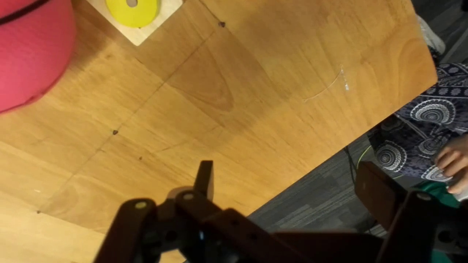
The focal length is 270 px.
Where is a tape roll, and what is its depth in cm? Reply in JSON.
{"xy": [135, 15], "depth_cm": 19.8}
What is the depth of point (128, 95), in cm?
25.8
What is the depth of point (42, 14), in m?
0.136
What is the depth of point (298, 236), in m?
0.094
